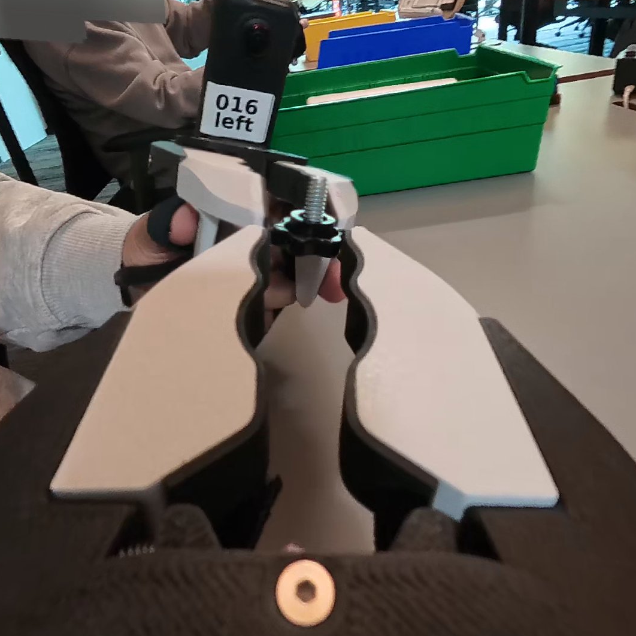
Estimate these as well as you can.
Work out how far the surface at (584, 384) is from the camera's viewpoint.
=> Approx. 25.4 cm.
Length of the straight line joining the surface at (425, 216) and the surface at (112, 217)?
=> Approx. 26.6 cm.
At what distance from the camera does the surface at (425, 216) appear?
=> Approx. 43.4 cm.
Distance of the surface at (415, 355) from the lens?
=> Approx. 8.9 cm.
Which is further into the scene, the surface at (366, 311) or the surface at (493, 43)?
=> The surface at (493, 43).
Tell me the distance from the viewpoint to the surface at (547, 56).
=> Approx. 97.2 cm.
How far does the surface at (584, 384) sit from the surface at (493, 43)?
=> Approx. 126.0 cm.
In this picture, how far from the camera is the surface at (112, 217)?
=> Approx. 30.9 cm.
